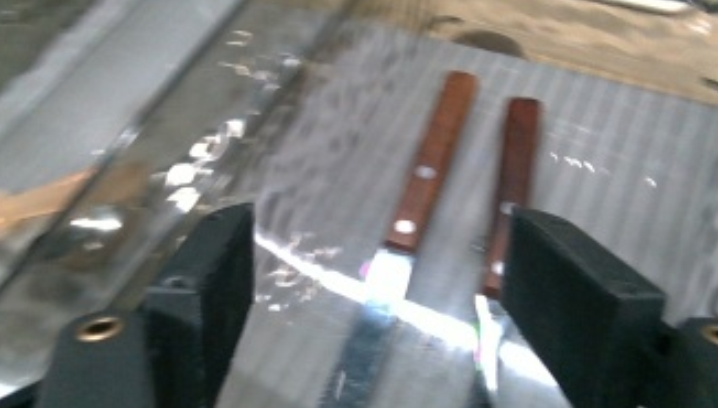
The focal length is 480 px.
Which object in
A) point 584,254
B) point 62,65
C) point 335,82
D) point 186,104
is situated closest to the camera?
point 584,254

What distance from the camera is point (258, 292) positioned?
19.9cm

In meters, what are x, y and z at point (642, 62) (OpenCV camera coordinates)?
(0.136, -0.068, 0.237)

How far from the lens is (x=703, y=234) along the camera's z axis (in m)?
0.195

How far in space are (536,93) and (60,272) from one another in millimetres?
218

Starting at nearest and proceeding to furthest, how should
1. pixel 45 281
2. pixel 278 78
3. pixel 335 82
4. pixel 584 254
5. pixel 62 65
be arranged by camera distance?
pixel 584 254 → pixel 45 281 → pixel 335 82 → pixel 278 78 → pixel 62 65

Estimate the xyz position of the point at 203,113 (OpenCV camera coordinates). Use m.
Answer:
(-0.060, -0.035, 0.181)

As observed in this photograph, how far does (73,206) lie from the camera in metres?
0.140

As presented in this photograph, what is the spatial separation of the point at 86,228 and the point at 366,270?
0.348ft

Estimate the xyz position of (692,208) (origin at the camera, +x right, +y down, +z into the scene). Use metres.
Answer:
(0.137, 0.002, 0.204)

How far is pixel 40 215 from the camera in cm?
21.6

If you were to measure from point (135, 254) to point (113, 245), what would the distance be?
0.013 metres

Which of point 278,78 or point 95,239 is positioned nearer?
point 95,239

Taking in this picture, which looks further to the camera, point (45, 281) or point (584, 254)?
point (45, 281)

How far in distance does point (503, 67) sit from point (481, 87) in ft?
0.059

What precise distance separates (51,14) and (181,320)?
0.948 feet

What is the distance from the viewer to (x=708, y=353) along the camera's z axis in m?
0.063

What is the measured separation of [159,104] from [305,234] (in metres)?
0.083

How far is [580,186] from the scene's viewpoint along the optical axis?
0.213m

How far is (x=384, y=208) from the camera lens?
21.4cm

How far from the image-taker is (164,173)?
17.2cm

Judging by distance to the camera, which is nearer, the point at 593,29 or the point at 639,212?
the point at 639,212

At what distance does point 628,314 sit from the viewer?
0.232 ft
